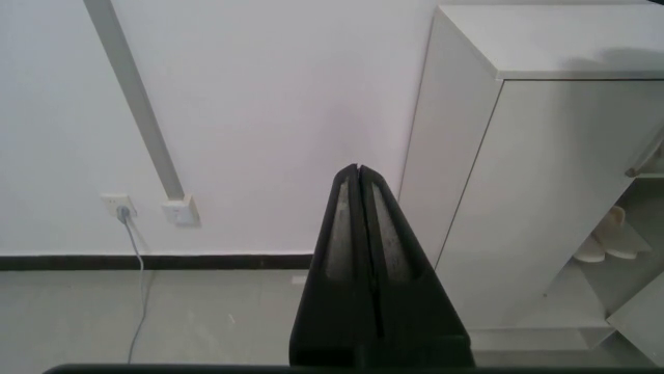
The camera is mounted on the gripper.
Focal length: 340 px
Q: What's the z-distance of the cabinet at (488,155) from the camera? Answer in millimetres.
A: 481 millimeters
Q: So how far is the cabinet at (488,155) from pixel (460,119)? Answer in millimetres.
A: 84 millimeters
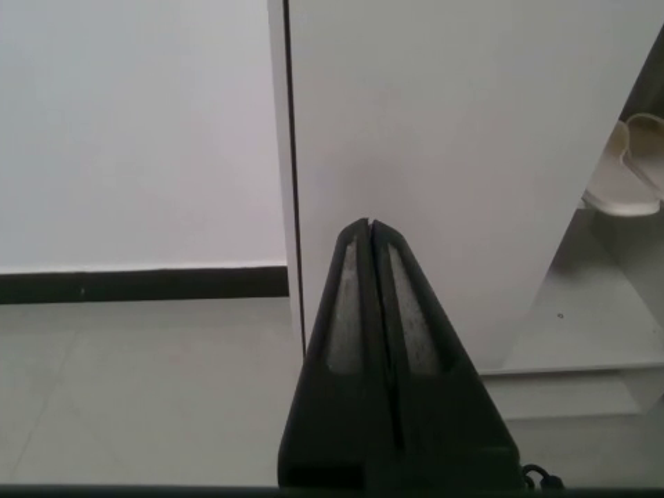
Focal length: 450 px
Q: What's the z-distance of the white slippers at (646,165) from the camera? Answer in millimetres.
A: 562 millimeters
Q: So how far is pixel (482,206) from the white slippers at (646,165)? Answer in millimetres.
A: 292 millimeters
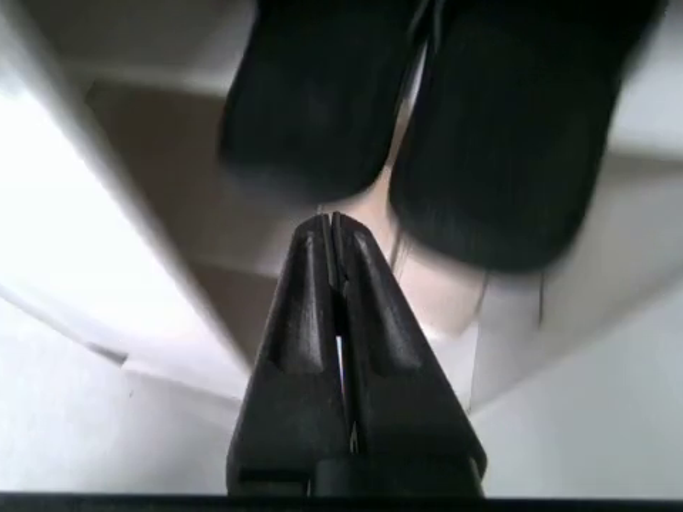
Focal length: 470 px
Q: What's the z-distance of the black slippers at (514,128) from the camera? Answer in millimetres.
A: 207 millimeters
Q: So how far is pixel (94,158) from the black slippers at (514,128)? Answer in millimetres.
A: 199 millimeters
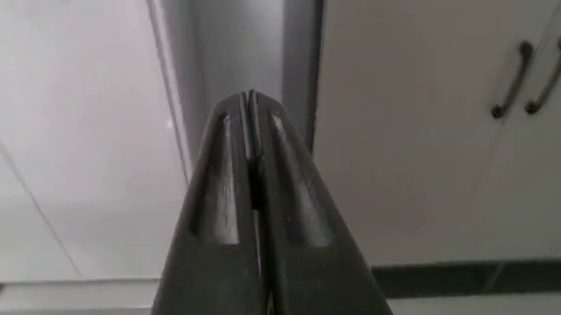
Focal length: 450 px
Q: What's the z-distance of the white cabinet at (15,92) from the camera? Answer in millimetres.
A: 625 millimeters
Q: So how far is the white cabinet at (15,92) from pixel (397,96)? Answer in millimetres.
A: 583 millimeters
